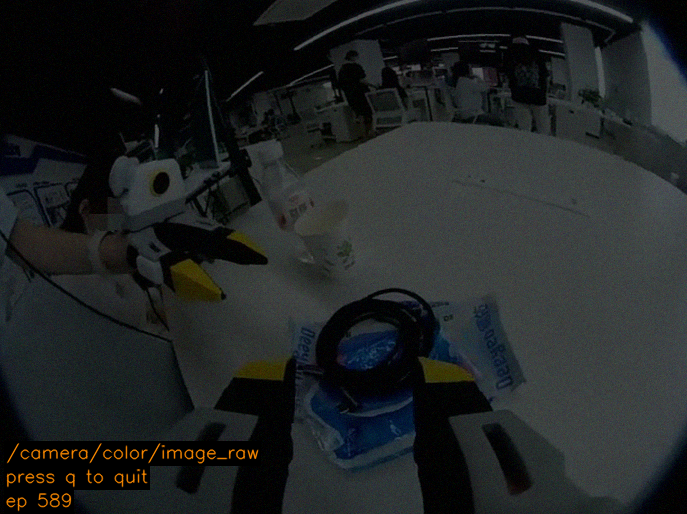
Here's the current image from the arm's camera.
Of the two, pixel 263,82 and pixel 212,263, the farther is pixel 263,82.
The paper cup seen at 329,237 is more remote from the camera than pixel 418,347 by 78 mm.
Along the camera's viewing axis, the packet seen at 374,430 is 139 mm out.
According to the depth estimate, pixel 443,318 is 213 mm from the camera.
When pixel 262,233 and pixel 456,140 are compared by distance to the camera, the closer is pixel 262,233.
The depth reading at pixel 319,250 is 276 mm.
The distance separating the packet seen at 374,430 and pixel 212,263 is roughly 443 mm.
